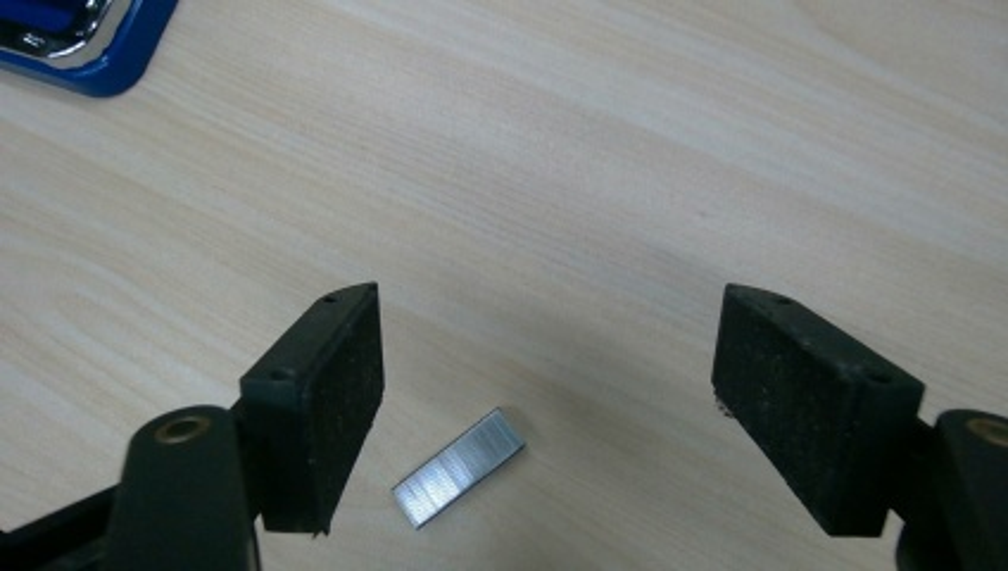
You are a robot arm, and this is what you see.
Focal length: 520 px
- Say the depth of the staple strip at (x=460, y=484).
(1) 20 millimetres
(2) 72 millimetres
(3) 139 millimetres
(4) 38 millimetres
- (3) 139 millimetres
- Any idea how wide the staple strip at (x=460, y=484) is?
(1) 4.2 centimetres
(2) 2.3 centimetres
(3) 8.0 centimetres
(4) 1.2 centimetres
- (4) 1.2 centimetres
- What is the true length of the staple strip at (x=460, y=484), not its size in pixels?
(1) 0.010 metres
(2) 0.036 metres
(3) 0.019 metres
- (2) 0.036 metres
